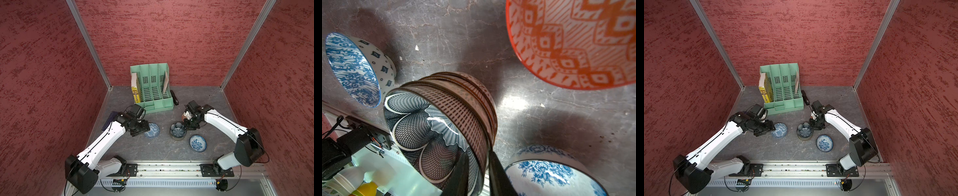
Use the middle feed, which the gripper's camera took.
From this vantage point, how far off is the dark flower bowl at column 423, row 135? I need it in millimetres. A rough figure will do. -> About 146 millimeters from the camera.
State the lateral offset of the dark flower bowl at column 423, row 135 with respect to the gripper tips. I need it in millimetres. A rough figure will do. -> About 72 millimeters left.
